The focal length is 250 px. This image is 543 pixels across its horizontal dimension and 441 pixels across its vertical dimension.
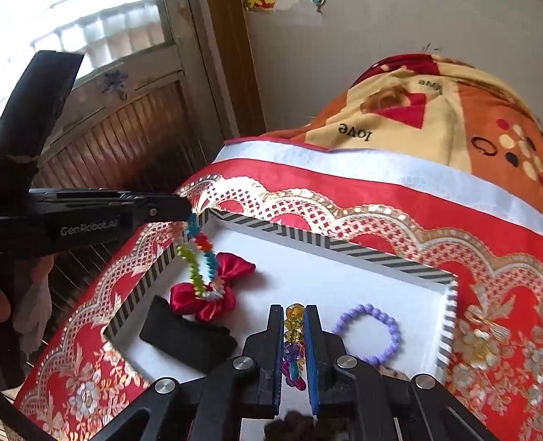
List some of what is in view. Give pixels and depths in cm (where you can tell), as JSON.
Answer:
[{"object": "red tablecloth", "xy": [510, 298]}, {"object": "red satin bow", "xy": [237, 267], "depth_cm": 27.7}, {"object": "shallow tray", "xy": [367, 281], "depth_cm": 25.5}, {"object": "black folded band", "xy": [187, 337]}, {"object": "lilac bead bracelet", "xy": [369, 333]}, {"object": "dark brown scrunchie", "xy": [306, 435], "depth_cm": 13.6}]

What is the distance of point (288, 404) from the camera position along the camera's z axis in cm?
17.6

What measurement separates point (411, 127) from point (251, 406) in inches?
15.58

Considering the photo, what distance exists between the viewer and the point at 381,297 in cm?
23.8

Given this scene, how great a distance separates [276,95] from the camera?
686 millimetres

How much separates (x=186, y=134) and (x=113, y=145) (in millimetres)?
202

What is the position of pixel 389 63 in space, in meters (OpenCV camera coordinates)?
(0.249, -0.358, 0.435)

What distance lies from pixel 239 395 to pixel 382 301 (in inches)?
8.59

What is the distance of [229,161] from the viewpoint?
0.431 metres

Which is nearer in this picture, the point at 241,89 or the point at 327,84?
the point at 327,84

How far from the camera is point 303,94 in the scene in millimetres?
640

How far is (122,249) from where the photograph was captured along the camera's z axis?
383 mm

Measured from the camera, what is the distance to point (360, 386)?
0.180 ft

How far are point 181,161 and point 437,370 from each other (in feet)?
2.132

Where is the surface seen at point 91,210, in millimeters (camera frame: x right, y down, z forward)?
(-84, -7, 96)

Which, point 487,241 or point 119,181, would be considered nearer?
point 487,241

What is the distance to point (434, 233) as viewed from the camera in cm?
25.1

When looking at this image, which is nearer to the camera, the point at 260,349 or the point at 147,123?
the point at 260,349
